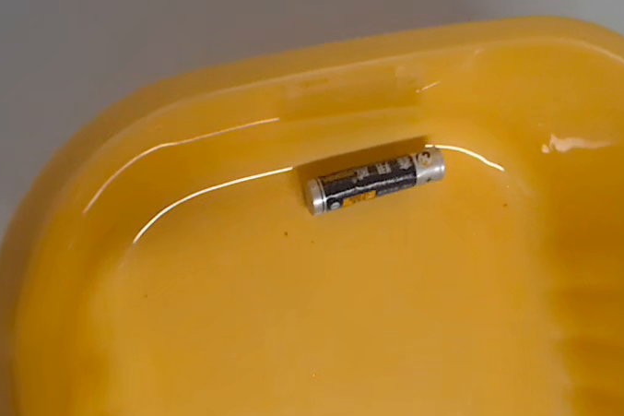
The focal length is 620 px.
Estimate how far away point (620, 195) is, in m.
0.17
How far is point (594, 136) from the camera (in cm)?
16.5
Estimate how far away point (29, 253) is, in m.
0.11
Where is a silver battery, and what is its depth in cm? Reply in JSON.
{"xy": [346, 186], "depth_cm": 17.8}
